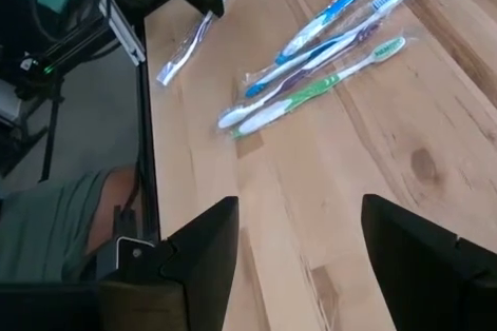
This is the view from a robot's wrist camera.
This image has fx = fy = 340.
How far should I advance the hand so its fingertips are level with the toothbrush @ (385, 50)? ~22.7 centimetres
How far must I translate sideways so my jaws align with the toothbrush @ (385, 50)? Right by 9.2 centimetres
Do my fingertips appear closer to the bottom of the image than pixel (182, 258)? No
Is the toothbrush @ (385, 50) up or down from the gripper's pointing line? Up
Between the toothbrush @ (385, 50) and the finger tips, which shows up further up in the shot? The toothbrush @ (385, 50)
